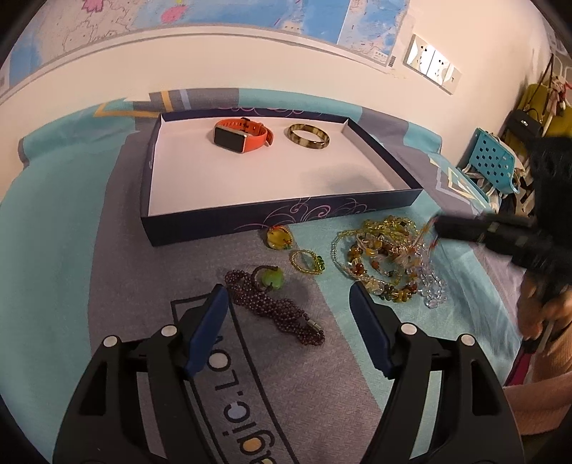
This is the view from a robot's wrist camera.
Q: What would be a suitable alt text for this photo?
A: A black gripper reaches over a table holding a tray and assorted jewellery-like items.
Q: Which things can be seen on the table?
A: A tray, bands, small pendants or rings, tangled beads
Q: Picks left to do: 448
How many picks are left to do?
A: 448 picks
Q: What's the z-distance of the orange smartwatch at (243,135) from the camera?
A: 217 mm
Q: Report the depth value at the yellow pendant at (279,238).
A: 165 mm
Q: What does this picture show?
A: It shows a white tray with dark edges on a table, with colourful bands and beaded pieces in and around it and dark gripper fingers at the bottom.
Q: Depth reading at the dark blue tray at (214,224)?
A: 150 mm
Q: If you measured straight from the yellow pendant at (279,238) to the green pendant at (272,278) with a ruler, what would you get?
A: 34 mm
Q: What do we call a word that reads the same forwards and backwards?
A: It is called a palindrome.
